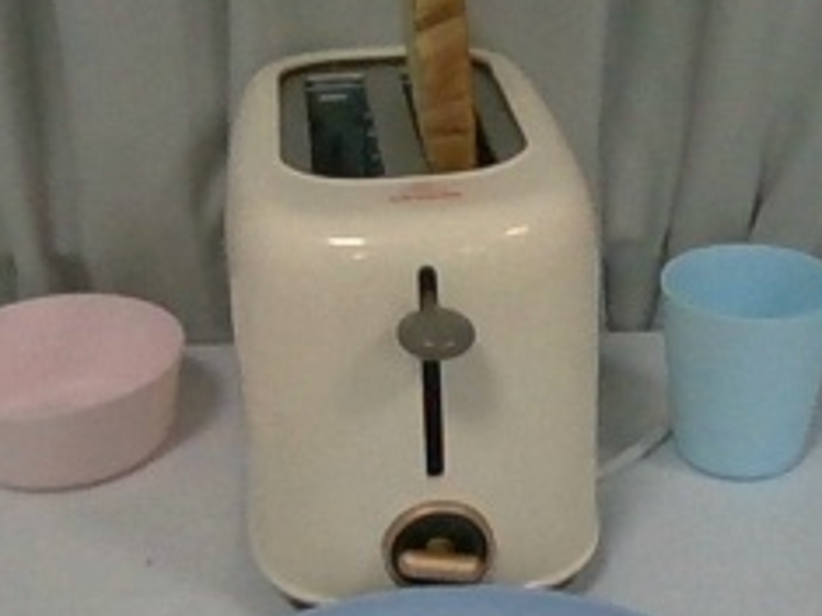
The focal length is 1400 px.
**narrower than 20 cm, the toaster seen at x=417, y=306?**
Yes.

